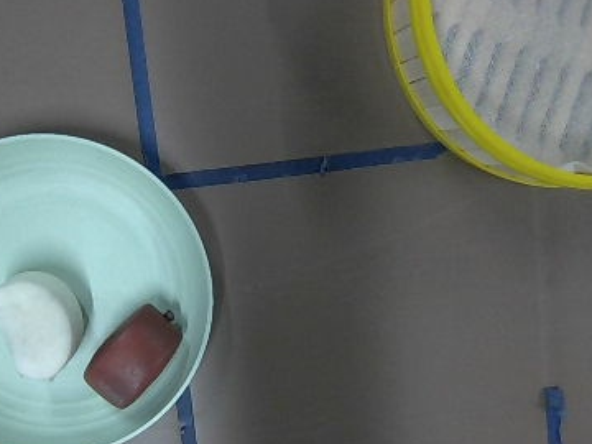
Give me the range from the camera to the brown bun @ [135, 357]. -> 43.3 cm.
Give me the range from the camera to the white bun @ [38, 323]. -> 42.3 cm.
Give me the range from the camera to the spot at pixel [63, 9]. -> 44.5 cm.
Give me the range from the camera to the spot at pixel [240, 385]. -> 49.3 cm.
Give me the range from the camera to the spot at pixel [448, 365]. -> 50.6 cm.
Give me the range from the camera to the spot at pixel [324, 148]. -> 47.6 cm.
